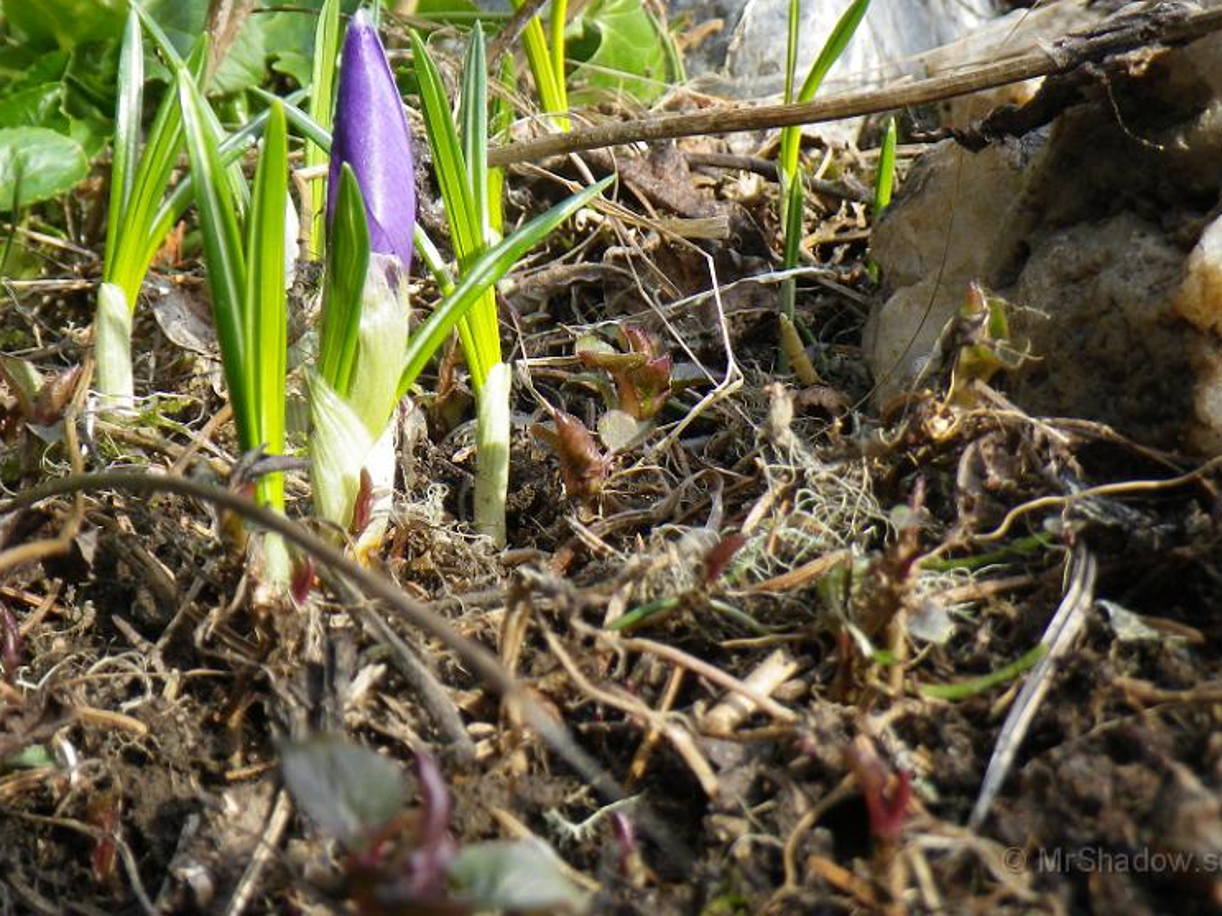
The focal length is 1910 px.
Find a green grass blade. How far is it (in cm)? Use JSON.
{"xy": [270, 293], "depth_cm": 26.6}
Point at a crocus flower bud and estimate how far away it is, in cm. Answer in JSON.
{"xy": [380, 300], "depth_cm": 27.7}
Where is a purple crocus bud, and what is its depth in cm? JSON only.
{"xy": [372, 142], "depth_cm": 28.1}
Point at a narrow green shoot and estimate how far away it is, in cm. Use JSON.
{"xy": [245, 290], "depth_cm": 26.7}
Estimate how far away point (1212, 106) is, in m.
0.288
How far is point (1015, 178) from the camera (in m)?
0.320
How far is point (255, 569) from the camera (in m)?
0.274
